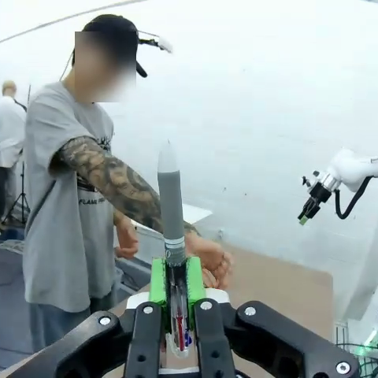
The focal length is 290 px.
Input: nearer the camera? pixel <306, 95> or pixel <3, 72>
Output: Pixel <306, 95>
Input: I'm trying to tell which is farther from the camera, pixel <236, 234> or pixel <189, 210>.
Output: Pixel <236, 234>
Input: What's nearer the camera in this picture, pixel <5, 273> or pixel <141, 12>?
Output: Pixel <5, 273>
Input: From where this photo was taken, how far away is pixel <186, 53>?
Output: 216 cm
